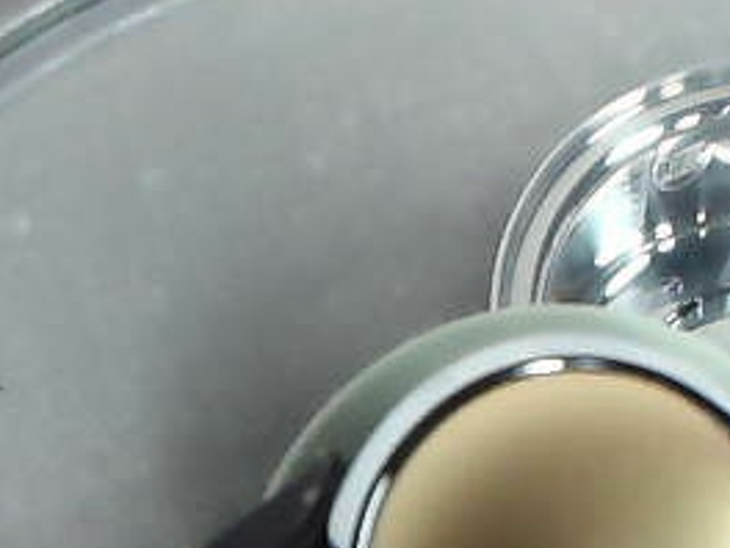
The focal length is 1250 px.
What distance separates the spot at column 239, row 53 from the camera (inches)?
It's roughly 23.3 inches from the lens.
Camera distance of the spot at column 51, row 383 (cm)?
Roughly 56.5 centimetres from the viewpoint.
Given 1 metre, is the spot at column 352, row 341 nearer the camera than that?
Yes
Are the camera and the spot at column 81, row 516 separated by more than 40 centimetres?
Yes
